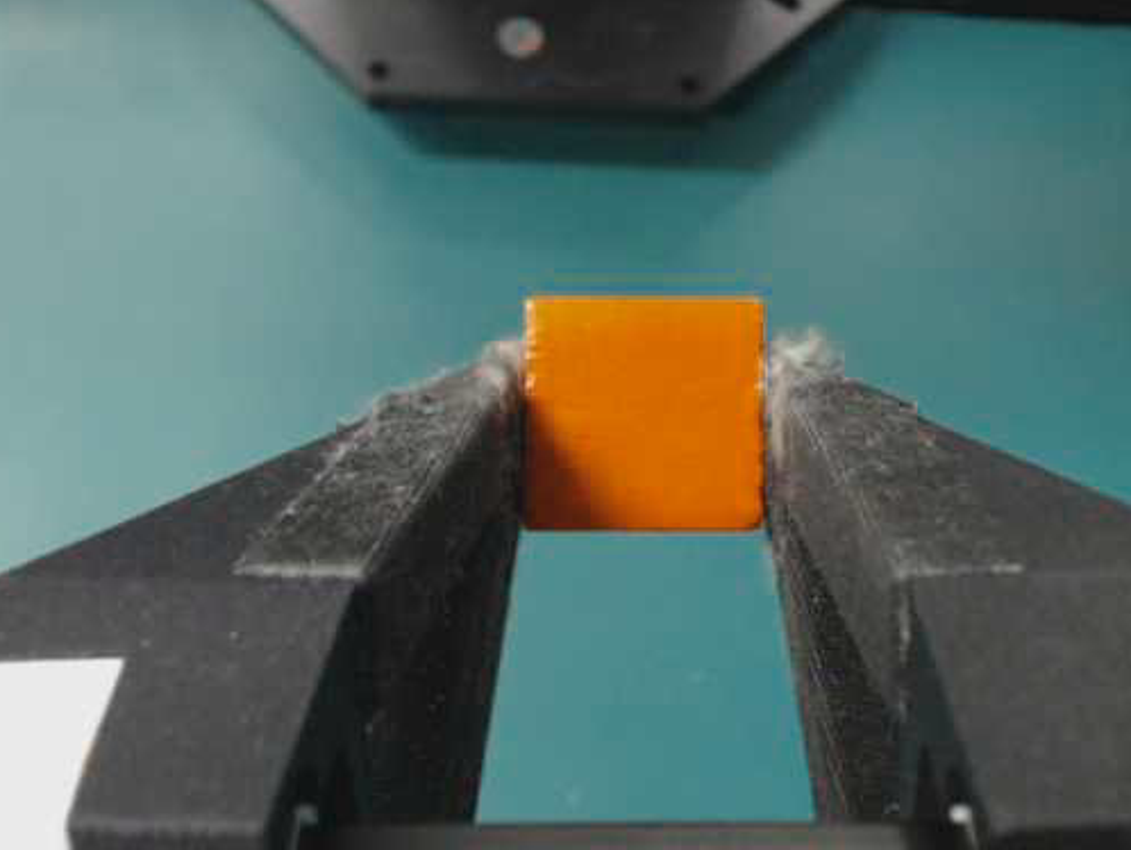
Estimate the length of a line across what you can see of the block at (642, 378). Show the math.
True size ≈ 2.5 cm
Endpoints: (642, 296), (642, 530)
Size in pixels = 530 - 296 = 234 px
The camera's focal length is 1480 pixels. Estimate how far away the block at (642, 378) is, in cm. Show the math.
Depth = focal length × true size / size in pixels = 1480 × 2.5 / 234 = 15.8 cm
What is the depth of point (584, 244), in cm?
34.7
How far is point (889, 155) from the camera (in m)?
0.37
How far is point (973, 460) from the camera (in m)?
0.11
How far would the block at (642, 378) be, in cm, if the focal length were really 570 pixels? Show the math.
Depth = focal length × true size / size in pixels = 570 × 2.5 / 234 = 6.1 cm
